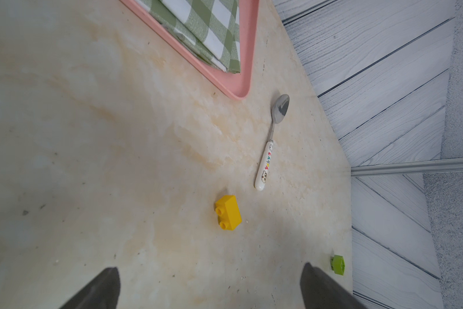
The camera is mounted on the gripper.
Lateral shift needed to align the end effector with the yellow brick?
The lateral offset of the yellow brick from the gripper fingertips is 25 millimetres right.
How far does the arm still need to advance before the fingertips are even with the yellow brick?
In the pointing direction, the distance still to close between the jaws and the yellow brick is 105 millimetres.
